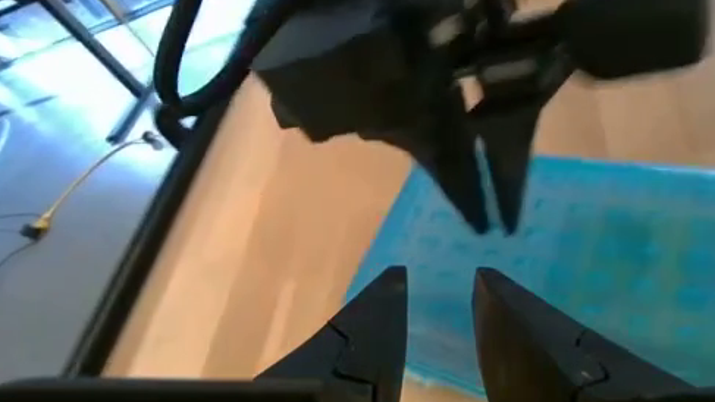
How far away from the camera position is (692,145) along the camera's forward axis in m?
0.281

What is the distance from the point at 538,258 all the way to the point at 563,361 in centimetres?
21.7

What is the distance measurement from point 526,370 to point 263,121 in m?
0.475

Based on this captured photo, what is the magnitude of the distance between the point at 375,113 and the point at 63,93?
4133 mm

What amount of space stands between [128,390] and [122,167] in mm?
2808

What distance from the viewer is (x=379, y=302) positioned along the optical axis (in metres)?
0.084

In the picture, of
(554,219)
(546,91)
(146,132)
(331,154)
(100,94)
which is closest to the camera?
(546,91)

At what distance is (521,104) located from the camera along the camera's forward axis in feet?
0.617

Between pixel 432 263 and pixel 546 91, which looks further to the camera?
pixel 432 263

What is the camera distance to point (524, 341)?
7.0 centimetres

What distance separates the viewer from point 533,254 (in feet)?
0.876

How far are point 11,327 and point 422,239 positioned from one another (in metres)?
2.375

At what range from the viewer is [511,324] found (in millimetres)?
76

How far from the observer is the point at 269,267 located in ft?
1.230

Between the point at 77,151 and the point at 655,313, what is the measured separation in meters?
3.254

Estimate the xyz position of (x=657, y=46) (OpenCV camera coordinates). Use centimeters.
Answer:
(9.2, -4.8, 13.8)

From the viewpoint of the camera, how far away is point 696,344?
0.668 ft

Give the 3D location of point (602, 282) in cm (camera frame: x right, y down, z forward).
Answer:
(13.0, 4.3, 24.0)

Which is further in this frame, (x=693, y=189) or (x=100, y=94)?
(x=100, y=94)

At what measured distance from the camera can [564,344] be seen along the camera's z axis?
0.066 metres

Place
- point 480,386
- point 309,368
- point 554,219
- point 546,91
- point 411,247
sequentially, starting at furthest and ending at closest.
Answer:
point 411,247 > point 554,219 > point 480,386 > point 546,91 > point 309,368

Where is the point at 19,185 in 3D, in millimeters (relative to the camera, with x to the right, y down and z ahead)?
(-1978, -89, 2954)
